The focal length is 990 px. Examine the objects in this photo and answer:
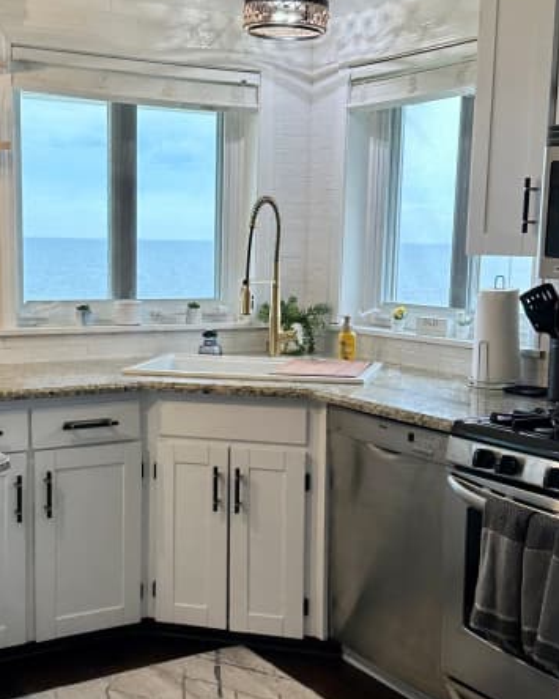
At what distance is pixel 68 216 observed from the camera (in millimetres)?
4014

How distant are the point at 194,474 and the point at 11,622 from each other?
30.9 inches

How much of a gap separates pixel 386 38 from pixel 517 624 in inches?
96.4

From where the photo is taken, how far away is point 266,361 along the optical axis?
405 cm

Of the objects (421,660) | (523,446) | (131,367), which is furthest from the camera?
(131,367)

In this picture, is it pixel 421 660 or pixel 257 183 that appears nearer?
pixel 421 660

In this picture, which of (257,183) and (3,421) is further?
(257,183)

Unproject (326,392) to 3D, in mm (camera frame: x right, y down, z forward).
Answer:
(154, 143, 3324)

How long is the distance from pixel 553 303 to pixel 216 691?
1.60 m

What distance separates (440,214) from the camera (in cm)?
401

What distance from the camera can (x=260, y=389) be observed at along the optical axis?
11.1 feet

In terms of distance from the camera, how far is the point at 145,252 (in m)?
4.23

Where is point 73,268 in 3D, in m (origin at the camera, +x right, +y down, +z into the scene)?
(-0.85, -0.34, 4.05)

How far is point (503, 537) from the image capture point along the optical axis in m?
2.51

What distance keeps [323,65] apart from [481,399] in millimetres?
1825

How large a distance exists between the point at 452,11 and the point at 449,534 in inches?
77.9

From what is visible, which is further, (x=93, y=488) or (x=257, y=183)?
(x=257, y=183)

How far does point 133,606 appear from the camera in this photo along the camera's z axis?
3.56 metres

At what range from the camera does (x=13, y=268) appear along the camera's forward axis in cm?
376

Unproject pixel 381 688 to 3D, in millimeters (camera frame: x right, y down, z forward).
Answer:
(325, 1088, 3243)

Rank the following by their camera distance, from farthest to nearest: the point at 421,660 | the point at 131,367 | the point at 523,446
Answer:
the point at 131,367
the point at 421,660
the point at 523,446

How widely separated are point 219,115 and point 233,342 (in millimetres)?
1000

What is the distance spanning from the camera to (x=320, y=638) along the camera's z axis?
345 centimetres
